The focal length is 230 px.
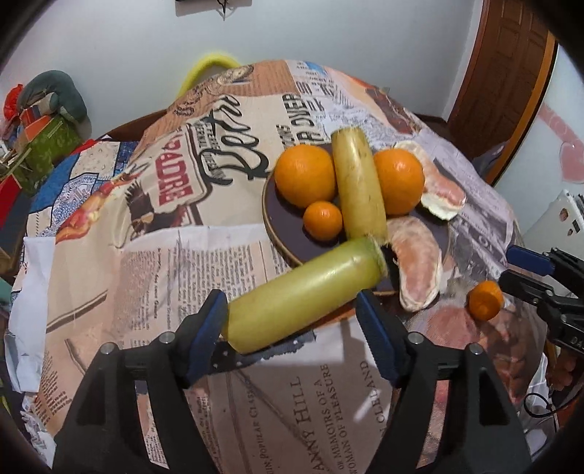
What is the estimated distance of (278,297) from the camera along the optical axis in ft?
0.40

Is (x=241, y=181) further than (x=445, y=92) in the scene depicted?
No

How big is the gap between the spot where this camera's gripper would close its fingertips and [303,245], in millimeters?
58

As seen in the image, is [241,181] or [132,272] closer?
[132,272]

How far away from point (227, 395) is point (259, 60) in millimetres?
1480

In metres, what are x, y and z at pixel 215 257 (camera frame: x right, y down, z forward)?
(-0.062, 0.018, 0.175)

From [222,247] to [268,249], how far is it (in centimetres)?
3.9

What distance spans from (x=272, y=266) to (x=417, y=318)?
12.6 cm

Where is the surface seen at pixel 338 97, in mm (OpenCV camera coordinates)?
(103, -311, 431)

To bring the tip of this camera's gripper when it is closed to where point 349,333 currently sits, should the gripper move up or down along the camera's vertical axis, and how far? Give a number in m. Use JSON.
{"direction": "down", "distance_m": 0.036}

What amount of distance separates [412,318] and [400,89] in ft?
6.46

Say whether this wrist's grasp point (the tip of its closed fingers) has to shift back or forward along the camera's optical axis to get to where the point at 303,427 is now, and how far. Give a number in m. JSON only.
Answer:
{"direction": "back", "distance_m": 0.029}

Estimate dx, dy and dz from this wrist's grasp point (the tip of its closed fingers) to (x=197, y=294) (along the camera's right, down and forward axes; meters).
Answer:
(-0.071, 0.010, 0.022)

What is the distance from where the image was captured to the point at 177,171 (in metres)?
0.24

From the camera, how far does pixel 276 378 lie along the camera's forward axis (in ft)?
0.41

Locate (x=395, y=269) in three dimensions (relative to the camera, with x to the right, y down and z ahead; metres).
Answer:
(0.086, 0.028, 0.172)

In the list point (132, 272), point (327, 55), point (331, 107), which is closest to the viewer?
point (132, 272)

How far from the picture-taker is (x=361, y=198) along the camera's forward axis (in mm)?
163

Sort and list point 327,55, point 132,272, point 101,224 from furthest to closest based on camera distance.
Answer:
1. point 327,55
2. point 101,224
3. point 132,272

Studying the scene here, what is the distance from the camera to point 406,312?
0.510ft

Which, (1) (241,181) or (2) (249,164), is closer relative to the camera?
(1) (241,181)

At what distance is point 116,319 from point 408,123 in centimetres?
56.9

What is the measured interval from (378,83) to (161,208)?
1800 millimetres

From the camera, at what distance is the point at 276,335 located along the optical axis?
0.12 meters

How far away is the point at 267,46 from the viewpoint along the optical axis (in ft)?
3.16

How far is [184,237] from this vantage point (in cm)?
17.7

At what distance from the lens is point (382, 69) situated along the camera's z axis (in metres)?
1.24
